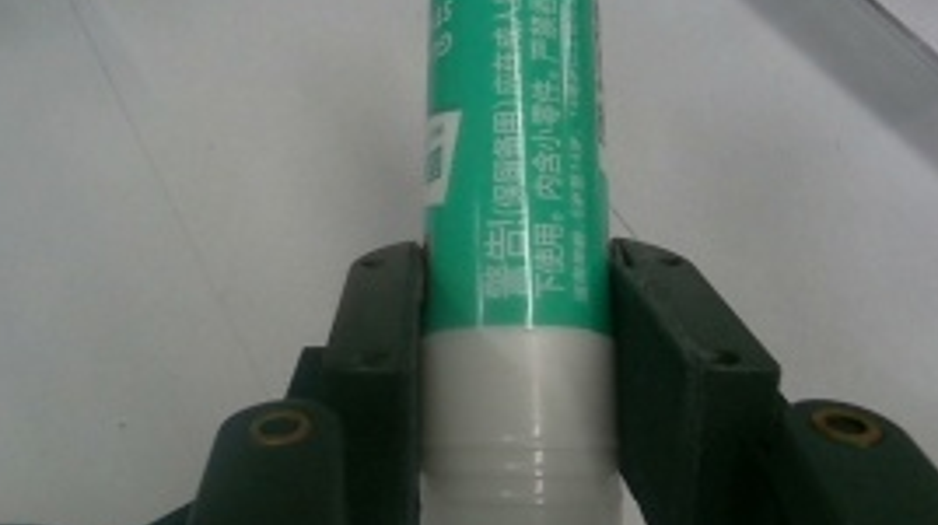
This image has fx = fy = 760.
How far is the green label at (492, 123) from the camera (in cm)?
8.4
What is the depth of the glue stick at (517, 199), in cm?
8.3
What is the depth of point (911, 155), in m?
0.175
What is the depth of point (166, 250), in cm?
19.2
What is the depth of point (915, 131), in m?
0.177
